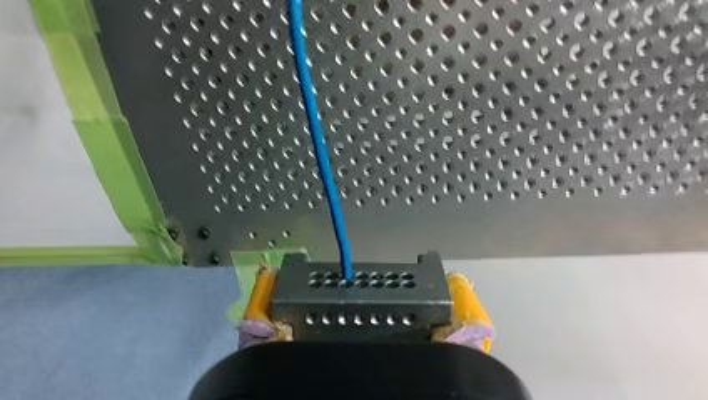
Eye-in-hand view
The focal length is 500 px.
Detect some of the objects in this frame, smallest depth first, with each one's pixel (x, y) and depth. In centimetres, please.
- green tape: [69, 29], 33.8 cm
- perforated metal panel: [478, 129], 35.5 cm
- green tape: [247, 264], 45.8 cm
- green tape: [72, 255], 48.4 cm
- blue cloth: [89, 332], 59.4 cm

